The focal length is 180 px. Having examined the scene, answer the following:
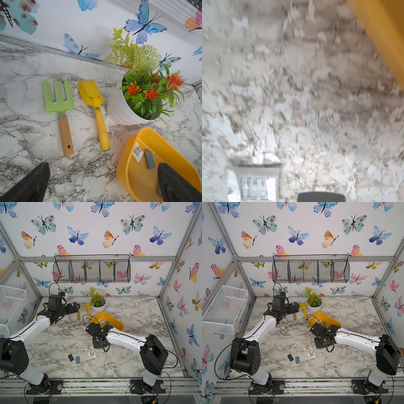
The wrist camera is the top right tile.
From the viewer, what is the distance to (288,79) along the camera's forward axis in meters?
0.165

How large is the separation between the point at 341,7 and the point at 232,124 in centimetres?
13.9

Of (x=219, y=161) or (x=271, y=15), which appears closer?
(x=271, y=15)

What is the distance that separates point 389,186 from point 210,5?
0.738ft

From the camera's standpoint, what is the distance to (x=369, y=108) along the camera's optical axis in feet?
0.517

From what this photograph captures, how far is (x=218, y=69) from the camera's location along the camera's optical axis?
17.3cm

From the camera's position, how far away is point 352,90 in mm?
158

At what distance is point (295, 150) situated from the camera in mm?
171

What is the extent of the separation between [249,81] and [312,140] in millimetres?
78

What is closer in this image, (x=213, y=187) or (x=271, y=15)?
(x=271, y=15)

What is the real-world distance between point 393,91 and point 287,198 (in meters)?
0.143

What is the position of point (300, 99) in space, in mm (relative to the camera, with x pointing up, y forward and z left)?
(0, 165, 1)

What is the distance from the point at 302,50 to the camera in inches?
6.34

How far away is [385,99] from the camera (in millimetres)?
155

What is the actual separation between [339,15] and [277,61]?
64 millimetres

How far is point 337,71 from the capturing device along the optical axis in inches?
6.24

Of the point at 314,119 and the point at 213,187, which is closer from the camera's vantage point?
the point at 314,119

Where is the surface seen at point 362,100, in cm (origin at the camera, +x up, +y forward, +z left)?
(0.0, 15.8, -5.4)

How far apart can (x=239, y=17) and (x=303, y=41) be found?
0.194ft

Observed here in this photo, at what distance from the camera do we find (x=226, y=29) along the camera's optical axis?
0.168 meters

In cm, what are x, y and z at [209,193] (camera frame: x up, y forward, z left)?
(-9.2, 18.9, 9.8)
